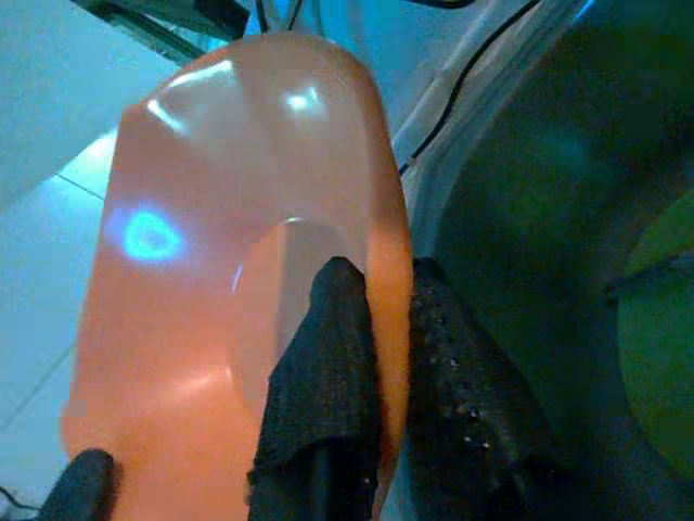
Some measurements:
Depth check: which is nearer the camera, the spot at pixel (296, 271) or the spot at pixel (244, 244)?

spot at pixel (296, 271)

Depth check: which is nearer the camera, the spot at pixel (369, 423) or the spot at pixel (197, 113)?

spot at pixel (369, 423)

Depth check: which is nearer the camera, the spot at pixel (633, 376) or the plate at (216, 283)?

plate at (216, 283)

Depth check: which is nearer the camera, the spot at pixel (330, 303) or the spot at pixel (604, 370)?

spot at pixel (330, 303)

